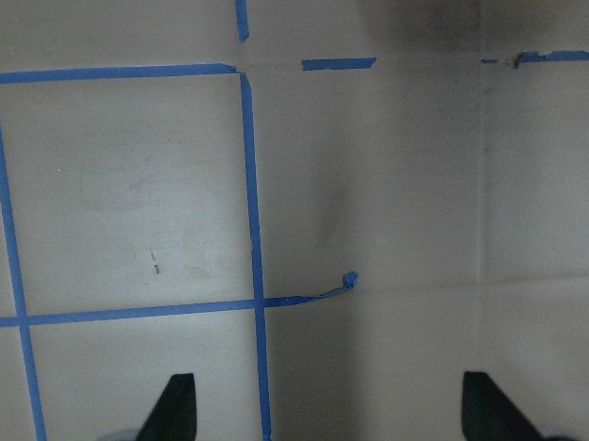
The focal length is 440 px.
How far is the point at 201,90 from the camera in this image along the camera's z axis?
427mm

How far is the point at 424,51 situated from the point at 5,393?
0.558m

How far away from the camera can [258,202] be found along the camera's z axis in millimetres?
448

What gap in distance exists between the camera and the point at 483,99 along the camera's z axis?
0.449 metres

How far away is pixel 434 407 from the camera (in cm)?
49.8

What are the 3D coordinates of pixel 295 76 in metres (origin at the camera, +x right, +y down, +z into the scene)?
(0.001, -0.142, 0.431)

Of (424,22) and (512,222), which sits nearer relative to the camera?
(424,22)

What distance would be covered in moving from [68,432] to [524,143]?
57.5cm

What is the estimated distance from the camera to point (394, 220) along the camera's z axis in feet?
1.513

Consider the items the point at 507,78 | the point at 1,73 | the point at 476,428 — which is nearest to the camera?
the point at 476,428

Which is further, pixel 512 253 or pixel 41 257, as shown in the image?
pixel 512 253

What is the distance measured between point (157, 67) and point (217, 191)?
13.2cm

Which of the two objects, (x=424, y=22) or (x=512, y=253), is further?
(x=512, y=253)

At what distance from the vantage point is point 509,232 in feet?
1.551

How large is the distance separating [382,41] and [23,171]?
0.374 metres

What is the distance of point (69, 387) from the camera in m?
0.463

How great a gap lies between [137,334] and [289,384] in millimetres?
171

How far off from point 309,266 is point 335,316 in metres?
0.063

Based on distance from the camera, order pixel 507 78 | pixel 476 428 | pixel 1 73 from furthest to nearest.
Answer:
pixel 507 78 → pixel 1 73 → pixel 476 428

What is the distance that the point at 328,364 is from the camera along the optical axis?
1.576 ft

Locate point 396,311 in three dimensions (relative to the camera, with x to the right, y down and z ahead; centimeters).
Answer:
(11.2, 9.9, 47.7)

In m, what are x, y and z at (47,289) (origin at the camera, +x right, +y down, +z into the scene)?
(-0.251, 0.071, 0.445)

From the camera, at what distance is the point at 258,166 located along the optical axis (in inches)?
17.41
